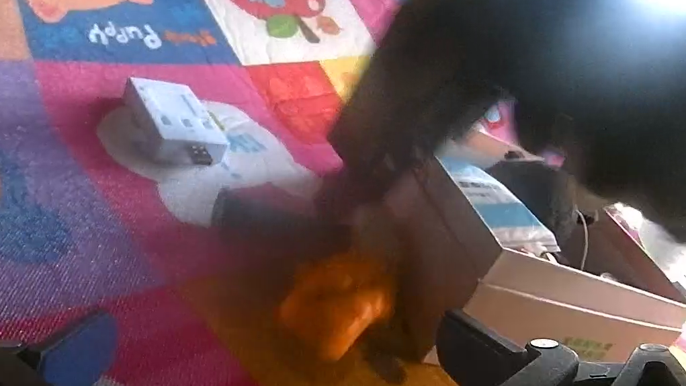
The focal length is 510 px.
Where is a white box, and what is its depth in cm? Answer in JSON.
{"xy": [181, 134], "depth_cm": 29.0}
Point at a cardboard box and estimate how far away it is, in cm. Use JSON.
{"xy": [525, 298], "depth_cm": 19.8}
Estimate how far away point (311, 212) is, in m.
0.30
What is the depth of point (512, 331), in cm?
20.8
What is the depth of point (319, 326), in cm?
19.8
